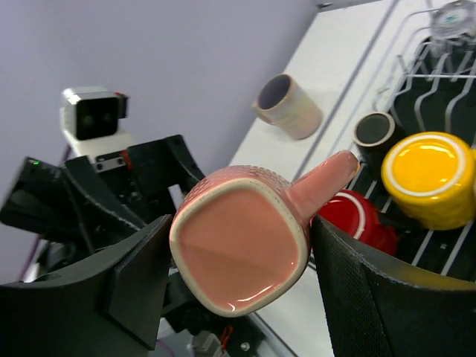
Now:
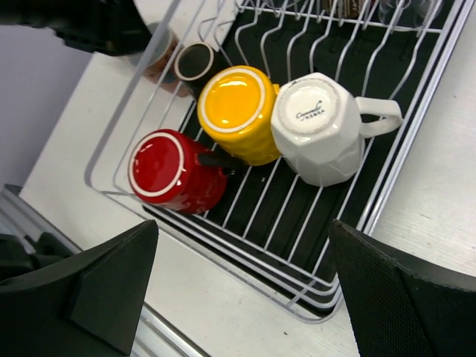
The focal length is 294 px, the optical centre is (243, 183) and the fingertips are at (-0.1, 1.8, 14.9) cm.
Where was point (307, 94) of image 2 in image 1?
out of view
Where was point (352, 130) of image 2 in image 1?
out of view
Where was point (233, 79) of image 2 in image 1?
[423, 144]
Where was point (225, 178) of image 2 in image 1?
[400, 241]
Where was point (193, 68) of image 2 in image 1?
[373, 135]
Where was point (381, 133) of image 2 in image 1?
out of view
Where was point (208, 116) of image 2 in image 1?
[396, 179]
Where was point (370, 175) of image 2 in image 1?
out of view
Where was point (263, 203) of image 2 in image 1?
[450, 272]
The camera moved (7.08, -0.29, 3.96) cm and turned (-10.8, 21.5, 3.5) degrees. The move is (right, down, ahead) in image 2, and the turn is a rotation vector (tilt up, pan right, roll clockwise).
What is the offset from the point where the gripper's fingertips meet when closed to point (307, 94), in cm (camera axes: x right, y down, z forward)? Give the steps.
Match in image 1: out of view, so can't triangulate
Estimated depth ≈ 23.3 cm
Right of the camera = (x − centre x) × depth ÷ focal length = (307 − 243) × 23.3 ÷ 294 = 5.1 cm
Down from the camera = (y − centre y) × depth ÷ focal length = (94 − 183) × 23.3 ÷ 294 = -7.1 cm
Offset = (right, down, depth) − fingertips = (5.1, -7.1, 23.3) − (-0.1, 1.8, 14.9) = (5.2, -8.9, 8.4) cm
Between the fingers? no
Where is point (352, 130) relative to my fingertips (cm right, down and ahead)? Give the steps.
Match in image 1: out of view, so can't triangulate
Estimated depth ≈ 23.3 cm
Right of the camera = (x − centre x) × depth ÷ focal length = (352 − 243) × 23.3 ÷ 294 = 8.6 cm
Down from the camera = (y − centre y) × depth ÷ focal length = (130 − 183) × 23.3 ÷ 294 = -4.2 cm
Offset = (right, down, depth) − fingertips = (8.6, -4.2, 23.3) − (-0.1, 1.8, 14.9) = (8.7, -6.0, 8.4) cm
Between the fingers? no
